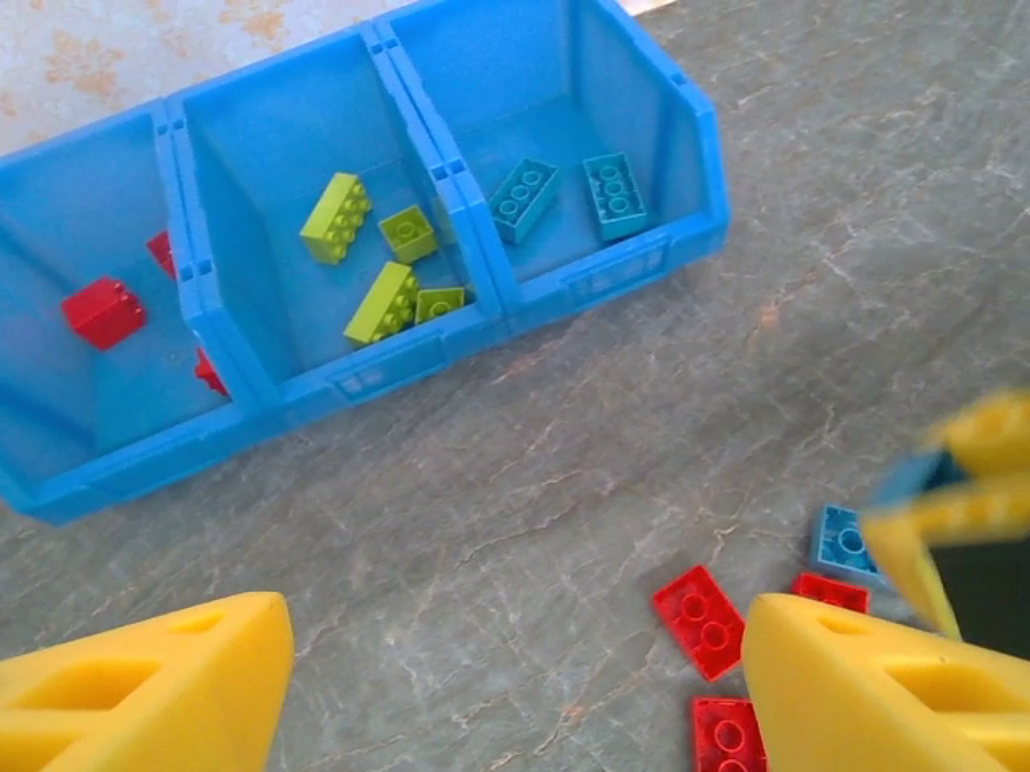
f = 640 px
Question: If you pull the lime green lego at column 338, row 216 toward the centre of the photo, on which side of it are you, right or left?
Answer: right

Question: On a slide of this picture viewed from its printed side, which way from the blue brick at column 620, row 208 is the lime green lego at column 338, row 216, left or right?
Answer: left

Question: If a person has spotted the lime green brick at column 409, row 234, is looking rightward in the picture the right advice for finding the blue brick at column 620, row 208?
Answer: yes

